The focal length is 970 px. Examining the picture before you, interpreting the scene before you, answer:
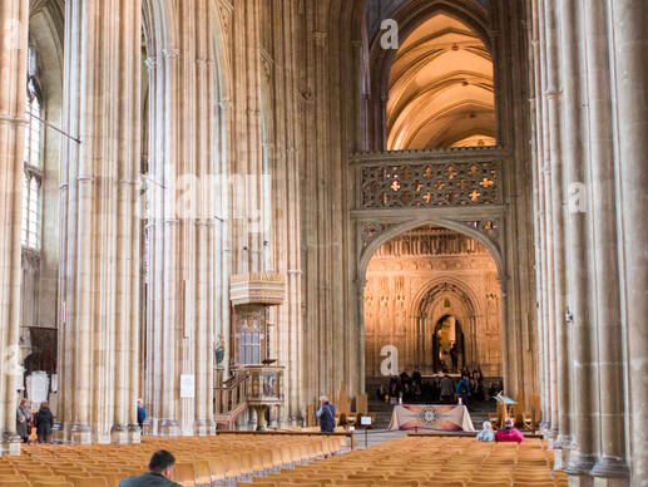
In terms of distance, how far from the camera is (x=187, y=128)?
24871 mm

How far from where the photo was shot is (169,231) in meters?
24.2

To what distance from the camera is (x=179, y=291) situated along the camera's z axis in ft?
78.6

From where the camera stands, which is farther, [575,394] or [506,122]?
[506,122]

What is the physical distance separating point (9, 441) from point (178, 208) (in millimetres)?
10248

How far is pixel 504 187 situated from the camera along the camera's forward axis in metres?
36.2

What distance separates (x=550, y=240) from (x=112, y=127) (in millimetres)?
9104

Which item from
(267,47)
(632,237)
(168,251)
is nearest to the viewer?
(632,237)

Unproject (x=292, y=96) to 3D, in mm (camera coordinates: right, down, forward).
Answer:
(-1176, -5178, 34267)

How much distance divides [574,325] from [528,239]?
80.9ft

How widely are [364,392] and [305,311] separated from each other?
5.43 meters

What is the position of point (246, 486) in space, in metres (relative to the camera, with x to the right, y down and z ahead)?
(-0.76, 2.34, 9.27)

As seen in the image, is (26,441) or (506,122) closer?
(26,441)

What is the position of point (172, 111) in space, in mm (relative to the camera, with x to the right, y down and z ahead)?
(-3942, -3408, 24705)

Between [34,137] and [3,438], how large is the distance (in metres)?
17.6

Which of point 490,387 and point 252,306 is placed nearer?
point 252,306

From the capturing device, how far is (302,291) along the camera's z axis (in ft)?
113

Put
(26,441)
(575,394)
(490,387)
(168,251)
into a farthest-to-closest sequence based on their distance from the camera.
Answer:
(490,387)
(168,251)
(26,441)
(575,394)

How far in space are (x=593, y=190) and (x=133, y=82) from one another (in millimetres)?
13893

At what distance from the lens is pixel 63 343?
19568 millimetres

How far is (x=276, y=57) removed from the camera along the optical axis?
111 feet

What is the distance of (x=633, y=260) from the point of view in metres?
4.61

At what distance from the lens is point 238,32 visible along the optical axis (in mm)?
29654
